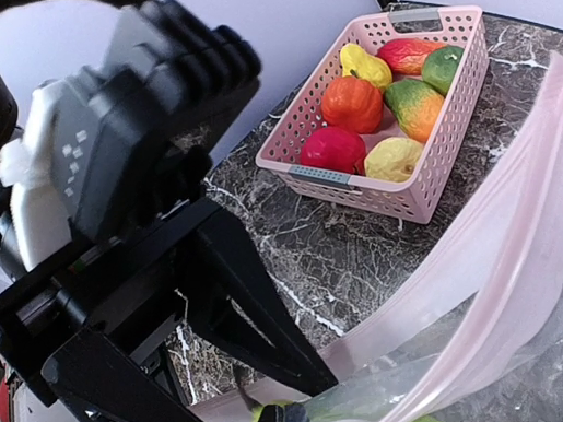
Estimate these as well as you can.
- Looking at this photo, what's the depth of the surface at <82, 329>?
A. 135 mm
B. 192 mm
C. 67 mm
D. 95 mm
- D
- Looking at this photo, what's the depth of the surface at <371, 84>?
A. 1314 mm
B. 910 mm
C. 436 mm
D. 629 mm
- C
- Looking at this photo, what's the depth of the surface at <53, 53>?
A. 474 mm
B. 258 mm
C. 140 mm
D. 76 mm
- A
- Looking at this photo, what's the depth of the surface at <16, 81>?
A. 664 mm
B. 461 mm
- B
